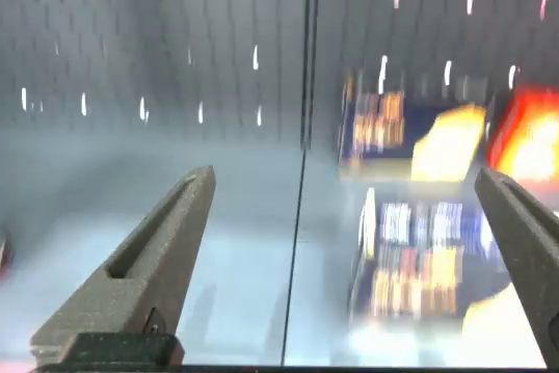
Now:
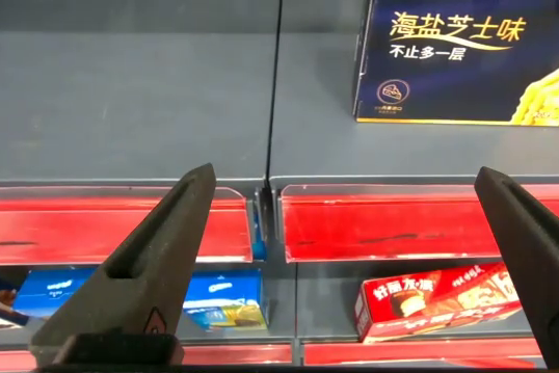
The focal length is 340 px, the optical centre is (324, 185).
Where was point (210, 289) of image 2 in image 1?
out of view
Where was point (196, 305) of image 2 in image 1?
out of view
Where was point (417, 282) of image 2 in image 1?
out of view
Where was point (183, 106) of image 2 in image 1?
[228, 297]
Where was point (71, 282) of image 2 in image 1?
out of view
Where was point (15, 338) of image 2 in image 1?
out of view
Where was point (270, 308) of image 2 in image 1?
out of view
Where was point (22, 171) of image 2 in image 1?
hidden
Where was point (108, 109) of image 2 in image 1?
hidden
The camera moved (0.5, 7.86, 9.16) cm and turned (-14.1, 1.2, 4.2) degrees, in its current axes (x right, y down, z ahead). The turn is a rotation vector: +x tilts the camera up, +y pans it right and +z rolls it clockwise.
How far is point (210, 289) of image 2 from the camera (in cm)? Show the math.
In image 1: out of view, so can't triangulate
Depth by eye ~ 42.9 cm
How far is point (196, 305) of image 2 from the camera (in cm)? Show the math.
In image 1: out of view, so can't triangulate
Depth by eye ~ 42.5 cm
